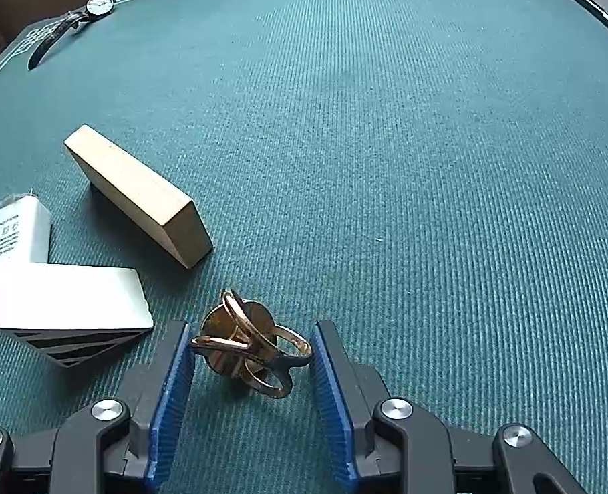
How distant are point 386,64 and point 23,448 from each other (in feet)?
0.79

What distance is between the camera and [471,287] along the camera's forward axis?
0.14 metres

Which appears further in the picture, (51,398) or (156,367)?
(51,398)

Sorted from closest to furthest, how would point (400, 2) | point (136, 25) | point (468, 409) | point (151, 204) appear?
point (468, 409)
point (151, 204)
point (400, 2)
point (136, 25)

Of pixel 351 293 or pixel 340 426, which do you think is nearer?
pixel 340 426

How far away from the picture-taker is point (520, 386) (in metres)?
0.12

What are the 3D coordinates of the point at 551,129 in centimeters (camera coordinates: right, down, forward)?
(13.1, -5.8, 18.0)

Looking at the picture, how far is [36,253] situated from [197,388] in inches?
3.73

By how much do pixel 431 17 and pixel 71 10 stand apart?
62.9 cm

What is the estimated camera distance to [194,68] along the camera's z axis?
0.24 meters

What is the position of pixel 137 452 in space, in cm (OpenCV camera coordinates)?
(-3.1, 4.0, 6.8)

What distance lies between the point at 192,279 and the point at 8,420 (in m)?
0.10

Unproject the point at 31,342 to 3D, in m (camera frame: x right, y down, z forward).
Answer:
(-0.090, 0.034, 0.114)

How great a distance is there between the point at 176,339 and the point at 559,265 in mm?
140

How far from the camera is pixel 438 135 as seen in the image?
18.3 cm

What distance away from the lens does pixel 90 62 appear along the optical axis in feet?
0.94

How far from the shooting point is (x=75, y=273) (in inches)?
5.33

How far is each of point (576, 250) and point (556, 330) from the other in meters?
0.04

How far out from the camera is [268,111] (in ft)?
0.68

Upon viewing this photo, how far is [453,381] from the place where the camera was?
12.2 centimetres

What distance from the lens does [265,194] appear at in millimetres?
174

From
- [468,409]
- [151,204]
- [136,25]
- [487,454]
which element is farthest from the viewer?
[136,25]

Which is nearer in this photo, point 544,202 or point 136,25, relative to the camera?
point 544,202
